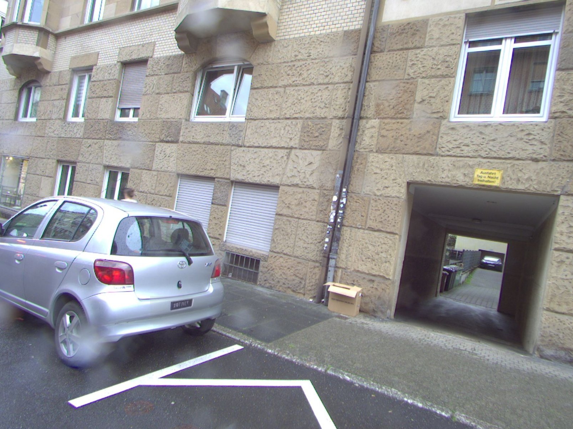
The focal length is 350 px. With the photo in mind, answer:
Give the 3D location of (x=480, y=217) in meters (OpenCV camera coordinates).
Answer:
(5.33, 0.07, 9.51)

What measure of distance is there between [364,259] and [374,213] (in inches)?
32.0

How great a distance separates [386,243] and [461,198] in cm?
213

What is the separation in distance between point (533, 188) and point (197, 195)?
708 centimetres

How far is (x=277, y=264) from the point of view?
7407 millimetres

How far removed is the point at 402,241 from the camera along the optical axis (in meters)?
6.35

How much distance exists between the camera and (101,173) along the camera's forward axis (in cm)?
1126

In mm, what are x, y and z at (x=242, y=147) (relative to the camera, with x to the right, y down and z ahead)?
(-1003, -1498, 8248)

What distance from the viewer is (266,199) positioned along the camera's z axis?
7891mm

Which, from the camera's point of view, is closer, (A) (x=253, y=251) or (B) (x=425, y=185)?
(B) (x=425, y=185)

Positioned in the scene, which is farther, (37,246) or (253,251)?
(253,251)

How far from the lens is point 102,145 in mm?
11382

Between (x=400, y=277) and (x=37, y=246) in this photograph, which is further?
(x=400, y=277)

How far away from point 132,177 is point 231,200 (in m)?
3.76

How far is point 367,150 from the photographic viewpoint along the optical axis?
21.7 ft

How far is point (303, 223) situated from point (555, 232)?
4.18m

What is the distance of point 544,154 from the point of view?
5.10 m

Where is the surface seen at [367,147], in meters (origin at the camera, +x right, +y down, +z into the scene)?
(1.52, -1.20, 6.62)

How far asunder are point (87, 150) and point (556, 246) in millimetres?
12575

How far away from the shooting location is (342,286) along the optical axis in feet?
21.0

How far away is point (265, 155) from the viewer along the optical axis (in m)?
7.87

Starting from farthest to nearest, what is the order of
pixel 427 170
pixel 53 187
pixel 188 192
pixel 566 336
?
pixel 53 187 → pixel 188 192 → pixel 427 170 → pixel 566 336

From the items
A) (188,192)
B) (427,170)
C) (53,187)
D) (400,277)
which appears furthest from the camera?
(53,187)
